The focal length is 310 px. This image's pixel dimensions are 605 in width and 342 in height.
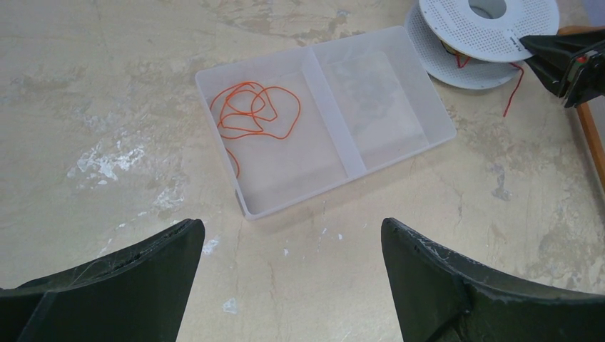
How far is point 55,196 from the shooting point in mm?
321

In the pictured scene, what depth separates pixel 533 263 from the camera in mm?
449

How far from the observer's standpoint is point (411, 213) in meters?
0.420

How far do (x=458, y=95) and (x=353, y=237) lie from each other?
0.293 meters

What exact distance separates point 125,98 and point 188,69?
0.274 feet

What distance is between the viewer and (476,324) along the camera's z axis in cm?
6.7

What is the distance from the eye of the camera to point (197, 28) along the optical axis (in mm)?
405

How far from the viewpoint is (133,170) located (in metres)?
0.346

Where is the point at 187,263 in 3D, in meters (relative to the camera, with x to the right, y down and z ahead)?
(-0.050, 0.038, 0.128)

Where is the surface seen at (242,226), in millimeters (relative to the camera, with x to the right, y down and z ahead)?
(-76, 62, 361)

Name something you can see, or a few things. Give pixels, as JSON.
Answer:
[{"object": "thin red-orange cable", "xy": [253, 110]}, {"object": "clear two-part tray", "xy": [399, 152]}]

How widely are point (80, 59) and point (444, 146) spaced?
1.622 ft

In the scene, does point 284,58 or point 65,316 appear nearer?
point 65,316

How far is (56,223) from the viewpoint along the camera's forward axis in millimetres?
315

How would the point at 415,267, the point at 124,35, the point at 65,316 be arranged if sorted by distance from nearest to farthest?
the point at 65,316 < the point at 415,267 < the point at 124,35

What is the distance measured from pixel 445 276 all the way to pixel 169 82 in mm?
390

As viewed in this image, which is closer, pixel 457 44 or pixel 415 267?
pixel 415 267

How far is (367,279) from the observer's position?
38.3 centimetres
